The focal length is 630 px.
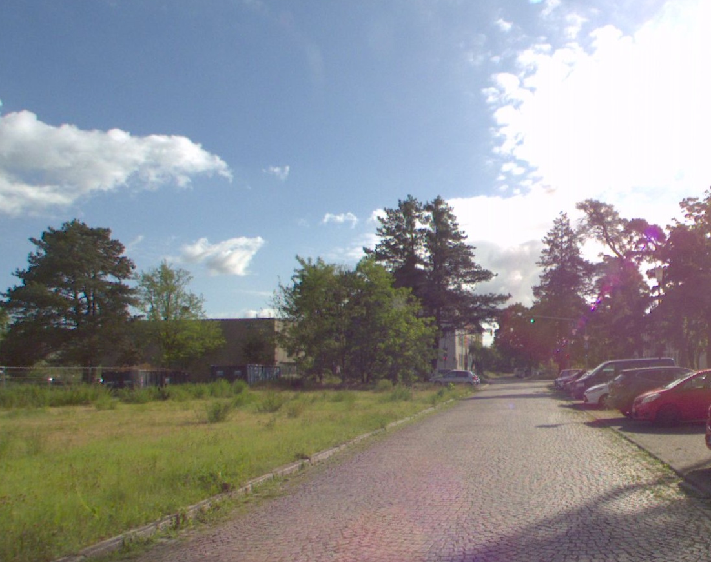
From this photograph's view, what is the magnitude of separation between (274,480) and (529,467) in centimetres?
379

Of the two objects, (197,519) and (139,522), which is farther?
(197,519)

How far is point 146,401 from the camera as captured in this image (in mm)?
31530

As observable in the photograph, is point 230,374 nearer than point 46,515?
No

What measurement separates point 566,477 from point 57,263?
78.5m

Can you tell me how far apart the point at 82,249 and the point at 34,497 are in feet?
261

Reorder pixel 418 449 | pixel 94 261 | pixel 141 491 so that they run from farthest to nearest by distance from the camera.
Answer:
1. pixel 94 261
2. pixel 418 449
3. pixel 141 491

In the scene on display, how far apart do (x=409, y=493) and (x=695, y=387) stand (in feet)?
33.8

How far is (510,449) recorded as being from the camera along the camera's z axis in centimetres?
1091

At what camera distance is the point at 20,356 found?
7759 cm

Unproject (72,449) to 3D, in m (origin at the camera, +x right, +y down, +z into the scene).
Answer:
(-5.21, 3.34, 14.01)

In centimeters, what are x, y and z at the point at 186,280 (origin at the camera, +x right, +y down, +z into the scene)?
(-1825, 34, 8368)

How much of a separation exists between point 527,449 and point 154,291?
72996mm

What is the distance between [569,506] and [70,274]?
84.1 metres

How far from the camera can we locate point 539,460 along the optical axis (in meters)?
9.38

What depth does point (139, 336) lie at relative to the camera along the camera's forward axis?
81.7 meters

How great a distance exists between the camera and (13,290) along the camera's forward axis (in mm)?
78344

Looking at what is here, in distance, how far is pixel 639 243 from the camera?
47892mm

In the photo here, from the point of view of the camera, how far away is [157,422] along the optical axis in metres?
20.8

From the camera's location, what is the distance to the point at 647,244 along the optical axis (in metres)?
47.6

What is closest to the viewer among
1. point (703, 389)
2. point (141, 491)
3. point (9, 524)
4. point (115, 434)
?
point (9, 524)

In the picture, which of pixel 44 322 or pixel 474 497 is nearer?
pixel 474 497

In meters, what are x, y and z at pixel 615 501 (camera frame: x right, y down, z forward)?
(2.80, 2.36, 6.19)
